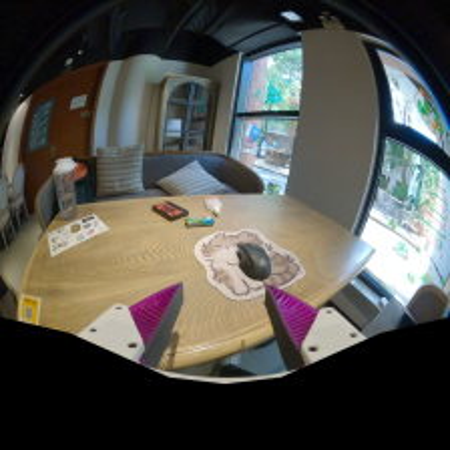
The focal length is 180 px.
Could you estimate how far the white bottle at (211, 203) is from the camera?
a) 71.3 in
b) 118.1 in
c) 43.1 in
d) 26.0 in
d
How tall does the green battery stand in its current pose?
0.8 in.
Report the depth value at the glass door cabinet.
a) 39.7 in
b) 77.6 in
b
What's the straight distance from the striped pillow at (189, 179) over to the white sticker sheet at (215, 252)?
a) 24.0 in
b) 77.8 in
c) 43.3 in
c
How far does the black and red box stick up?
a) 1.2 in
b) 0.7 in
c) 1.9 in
b
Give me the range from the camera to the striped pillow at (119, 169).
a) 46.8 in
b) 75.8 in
a
